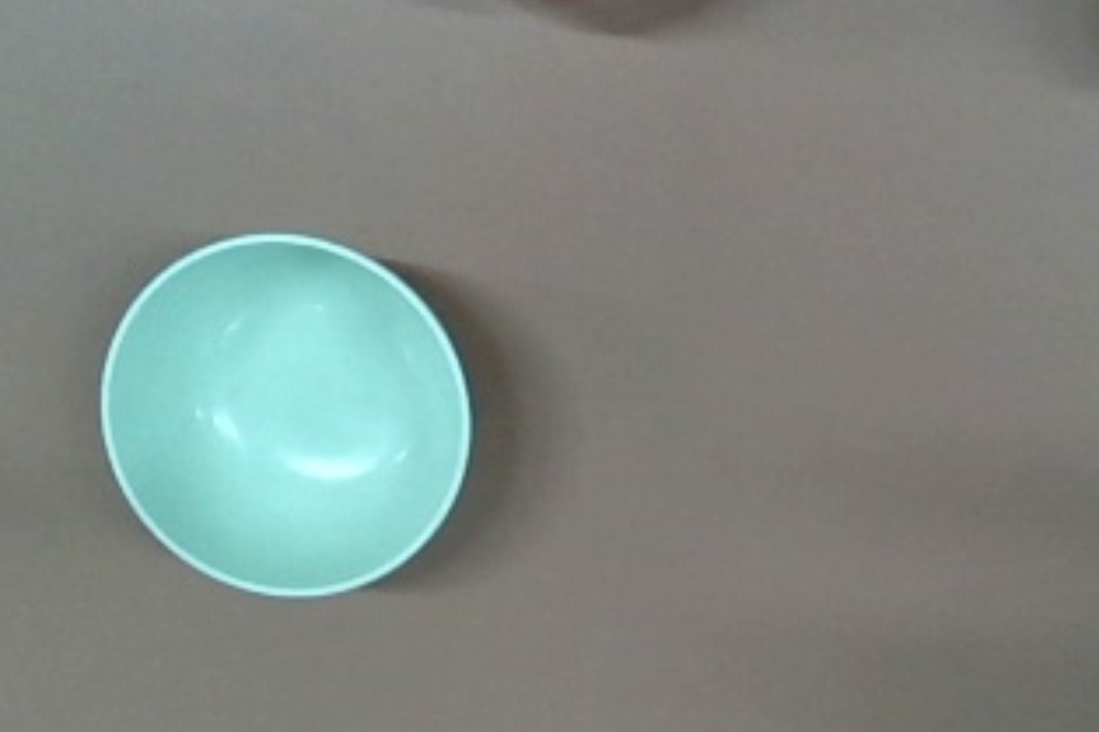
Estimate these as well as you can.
Question: Measure the width of the green bowl at <281, 397> from the image. No need to be exact.
Answer: about 0.13 m

